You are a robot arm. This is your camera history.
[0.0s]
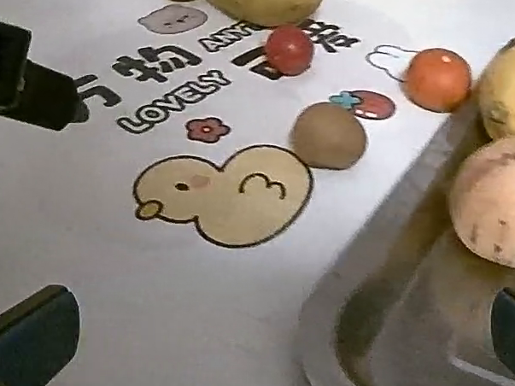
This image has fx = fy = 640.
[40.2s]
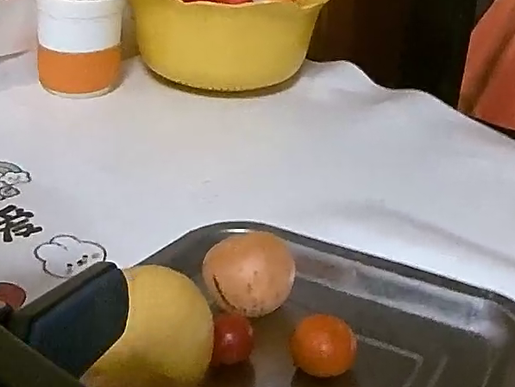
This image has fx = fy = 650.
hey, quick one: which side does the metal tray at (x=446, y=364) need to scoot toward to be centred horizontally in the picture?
Left.
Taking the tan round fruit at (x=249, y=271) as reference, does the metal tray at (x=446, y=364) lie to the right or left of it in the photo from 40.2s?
Right.
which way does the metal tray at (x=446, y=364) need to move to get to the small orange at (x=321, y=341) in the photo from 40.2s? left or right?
Left.
